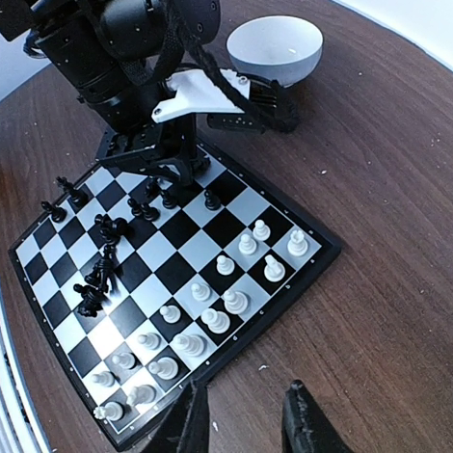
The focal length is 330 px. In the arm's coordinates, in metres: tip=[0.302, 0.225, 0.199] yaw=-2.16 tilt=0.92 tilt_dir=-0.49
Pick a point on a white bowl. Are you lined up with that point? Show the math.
White bowl: at (278, 48)
Where the gripper would land if it went straight down: (274, 387)
Error right in the picture ≈ 0.036 m
Error up in the picture ≈ 0.409 m
Picture right, in the arm's axes = (cos(yaw), sin(yaw)) = (cos(-2.16), sin(-2.16)) = (-0.556, -0.831)
Picture up, in the arm's axes = (-sin(yaw), cos(yaw)) = (0.831, -0.556)
Move = error right × picture right + error up × picture up = 0.036 × (-0.556, -0.831) + 0.409 × (0.831, -0.556) = (0.320, -0.257) m
Goal = tip + move = (0.302, 0.225) + (0.320, -0.257) = (0.622, -0.032) m
Distance to move = √(0.320² + (-0.257)²) = 0.410 m
Lined up (within 0.02 m)? 0.410 ≥ 0.02, so no
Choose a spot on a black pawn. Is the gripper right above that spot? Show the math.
Black pawn: at (57, 212)
Where the gripper would land if it went straight down: (274, 387)
Error right in the picture ≈ -0.240 m
Error up in the picture ≈ 0.180 m
Picture right, in the arm's axes = (cos(yaw), sin(yaw)) = (cos(-2.16), sin(-2.16)) = (-0.556, -0.831)
Picture up, in the arm's axes = (-sin(yaw), cos(yaw)) = (0.831, -0.556)
Move = error right × picture right + error up × picture up = -0.240 × (-0.556, -0.831) + 0.180 × (0.831, -0.556) = (0.283, 0.099) m
Goal = tip + move = (0.302, 0.225) + (0.283, 0.099) = (0.585, 0.324) m
Distance to move = √(0.283² + 0.099²) = 0.300 m
Lined up (within 0.02 m)? 0.300 ≥ 0.02, so no
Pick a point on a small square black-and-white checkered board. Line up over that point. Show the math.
Small square black-and-white checkered board: at (167, 254)
Where the gripper would land if it went straight down: (274, 387)
Error right in the picture ≈ -0.096 m
Error up in the picture ≈ 0.124 m
Picture right, in the arm's axes = (cos(yaw), sin(yaw)) = (cos(-2.16), sin(-2.16)) = (-0.556, -0.831)
Picture up, in the arm's axes = (-sin(yaw), cos(yaw)) = (0.831, -0.556)
Move = error right × picture right + error up × picture up = -0.096 × (-0.556, -0.831) + 0.124 × (0.831, -0.556) = (0.156, 0.011) m
Goal = tip + move = (0.302, 0.225) + (0.156, 0.011) = (0.458, 0.236) m
Distance to move = √(0.156² + 0.011²) = 0.156 m
Lined up already (within 0.02 m)? 0.156 ≥ 0.02, so no
